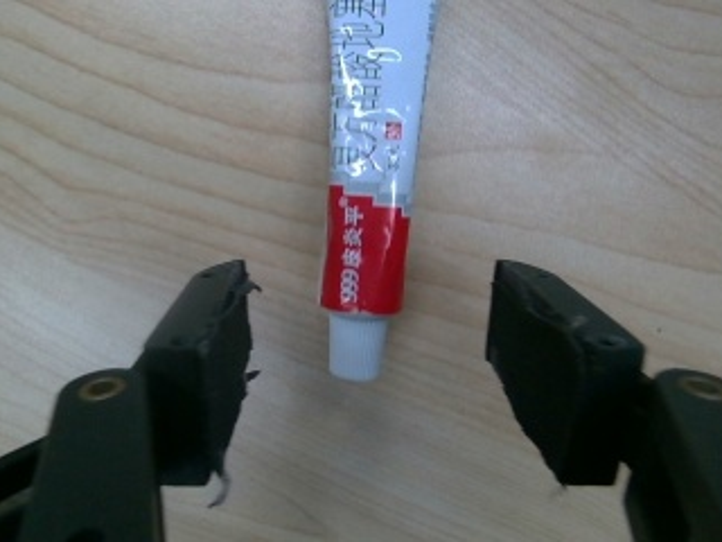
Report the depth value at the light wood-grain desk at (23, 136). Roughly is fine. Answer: 0.12 metres
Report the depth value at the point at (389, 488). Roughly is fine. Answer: 0.15 metres
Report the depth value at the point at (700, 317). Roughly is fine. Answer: 0.14 metres
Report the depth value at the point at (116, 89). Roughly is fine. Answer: 0.12 metres
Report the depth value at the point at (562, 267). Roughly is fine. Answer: 0.14 metres
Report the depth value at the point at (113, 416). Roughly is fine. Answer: 0.06 metres
